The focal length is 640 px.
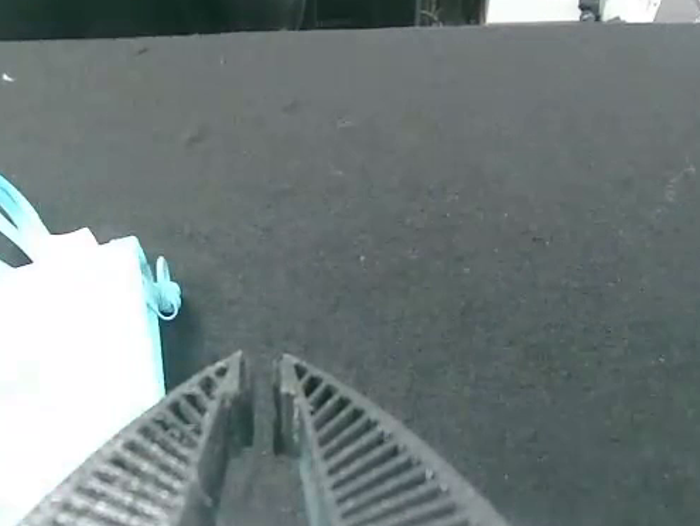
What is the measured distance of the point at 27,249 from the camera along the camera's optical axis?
0.276 m

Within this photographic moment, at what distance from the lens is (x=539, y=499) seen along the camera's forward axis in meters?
0.208

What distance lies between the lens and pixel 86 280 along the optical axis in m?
0.250

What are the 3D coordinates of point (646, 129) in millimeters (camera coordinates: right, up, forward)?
(145, 65, 320)

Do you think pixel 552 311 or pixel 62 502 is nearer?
pixel 62 502

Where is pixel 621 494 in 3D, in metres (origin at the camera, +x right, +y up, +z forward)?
(0.087, -0.074, 0.208)

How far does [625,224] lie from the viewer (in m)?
0.281

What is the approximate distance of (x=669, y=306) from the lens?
0.829 ft

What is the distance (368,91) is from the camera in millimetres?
354

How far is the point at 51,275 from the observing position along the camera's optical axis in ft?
0.825

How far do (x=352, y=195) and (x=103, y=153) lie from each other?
0.138 meters

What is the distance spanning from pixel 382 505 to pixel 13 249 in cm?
26.1

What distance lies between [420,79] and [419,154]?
0.205ft

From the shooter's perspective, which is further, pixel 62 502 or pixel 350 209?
pixel 350 209

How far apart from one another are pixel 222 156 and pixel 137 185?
0.148 ft

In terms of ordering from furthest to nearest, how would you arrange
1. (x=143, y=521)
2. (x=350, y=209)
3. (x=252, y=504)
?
1. (x=350, y=209)
2. (x=252, y=504)
3. (x=143, y=521)

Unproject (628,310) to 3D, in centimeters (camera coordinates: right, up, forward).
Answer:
(10.8, -1.8, 25.3)

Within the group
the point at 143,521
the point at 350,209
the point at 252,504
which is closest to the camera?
the point at 143,521

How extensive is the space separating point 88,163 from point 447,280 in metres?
0.197

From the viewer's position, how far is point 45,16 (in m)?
0.597

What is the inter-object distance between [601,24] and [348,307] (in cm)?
24.6

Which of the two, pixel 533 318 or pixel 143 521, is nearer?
pixel 143 521

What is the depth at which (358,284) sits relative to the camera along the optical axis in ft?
0.877
